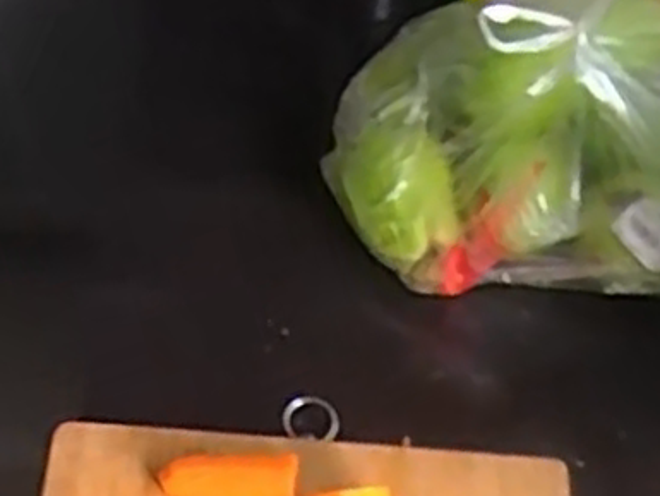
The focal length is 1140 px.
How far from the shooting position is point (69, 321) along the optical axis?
1561 mm

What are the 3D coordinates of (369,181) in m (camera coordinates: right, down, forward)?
(0.022, -0.037, 0.647)

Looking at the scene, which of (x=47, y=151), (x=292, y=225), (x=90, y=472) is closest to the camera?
(x=90, y=472)

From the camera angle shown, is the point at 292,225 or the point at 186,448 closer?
the point at 186,448

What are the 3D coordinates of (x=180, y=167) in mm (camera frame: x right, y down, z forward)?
(-186, -100, 1417)

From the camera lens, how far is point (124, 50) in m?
1.22

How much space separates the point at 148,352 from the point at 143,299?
95mm

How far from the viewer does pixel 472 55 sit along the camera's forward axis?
64.3 cm

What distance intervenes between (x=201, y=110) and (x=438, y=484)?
831 millimetres

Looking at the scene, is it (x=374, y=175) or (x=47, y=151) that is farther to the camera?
(x=47, y=151)

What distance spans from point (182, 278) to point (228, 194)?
15.3 cm

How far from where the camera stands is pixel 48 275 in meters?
1.50

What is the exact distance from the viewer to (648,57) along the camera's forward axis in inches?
25.23

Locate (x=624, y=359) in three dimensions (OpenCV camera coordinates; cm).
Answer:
(21.4, 8.2, 84.5)

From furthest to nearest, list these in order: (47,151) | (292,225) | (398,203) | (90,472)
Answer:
(292,225)
(47,151)
(398,203)
(90,472)

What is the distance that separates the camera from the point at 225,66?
130.2 centimetres

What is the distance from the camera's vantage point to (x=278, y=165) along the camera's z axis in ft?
4.82

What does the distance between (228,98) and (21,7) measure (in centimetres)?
30.0

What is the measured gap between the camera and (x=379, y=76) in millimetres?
708

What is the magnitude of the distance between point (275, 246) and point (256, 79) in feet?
1.00

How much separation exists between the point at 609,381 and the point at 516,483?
0.28 m

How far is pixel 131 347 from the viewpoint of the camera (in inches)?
63.54

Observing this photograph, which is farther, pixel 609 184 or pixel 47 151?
pixel 47 151
